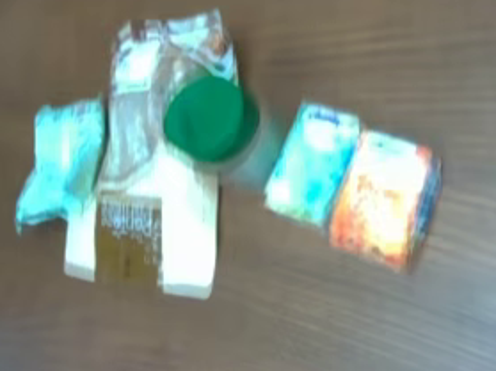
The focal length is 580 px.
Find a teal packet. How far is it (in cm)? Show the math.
Position in the image: (301, 189)
Opposite edges: (291, 217), (332, 110)
Size in pixels = √((332 − 291)² + (217 − 110)²) = 115 px
Actual size ≈ 8.0 cm
Distance = focal length × actual size / size in pixels = 580 × 8.0 / 115 = 40.3 cm
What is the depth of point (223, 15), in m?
0.54
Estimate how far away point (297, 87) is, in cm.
46.9
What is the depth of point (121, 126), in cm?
51.2
